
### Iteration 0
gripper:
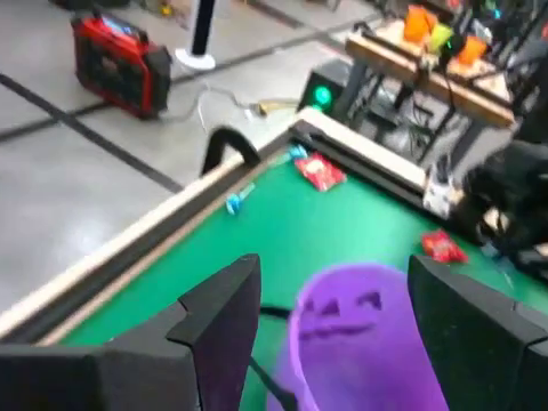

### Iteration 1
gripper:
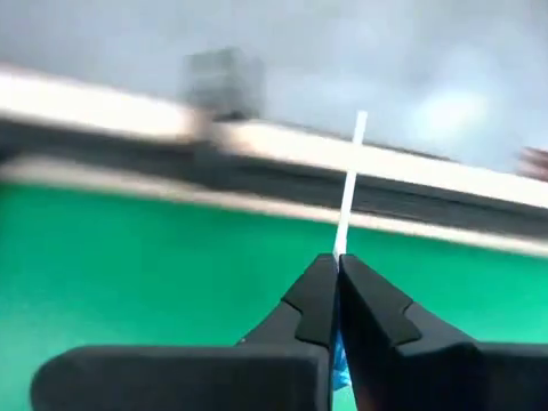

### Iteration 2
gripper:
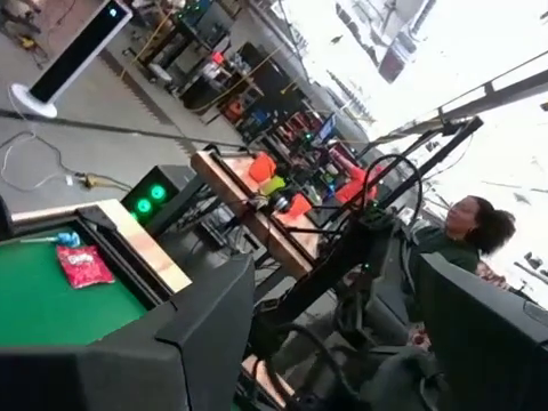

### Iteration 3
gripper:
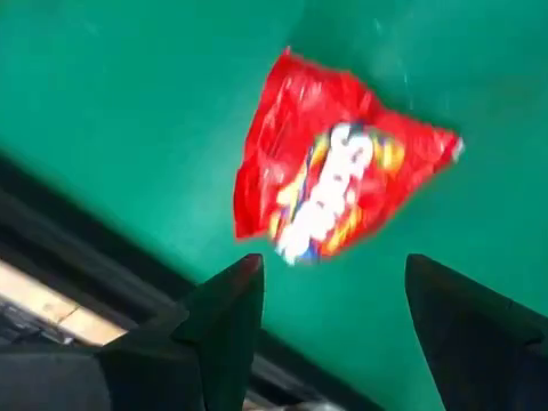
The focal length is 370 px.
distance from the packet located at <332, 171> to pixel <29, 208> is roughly six inches
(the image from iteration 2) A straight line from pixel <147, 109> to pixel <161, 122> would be nine inches long.
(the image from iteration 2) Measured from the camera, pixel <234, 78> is two hundred fourteen inches away.
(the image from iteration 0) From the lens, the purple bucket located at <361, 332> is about fifteen inches away.
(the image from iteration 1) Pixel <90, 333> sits eight inches from the camera.
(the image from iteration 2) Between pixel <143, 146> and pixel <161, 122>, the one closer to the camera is pixel <143, 146>.
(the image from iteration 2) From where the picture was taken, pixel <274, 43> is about two hundred four inches away.
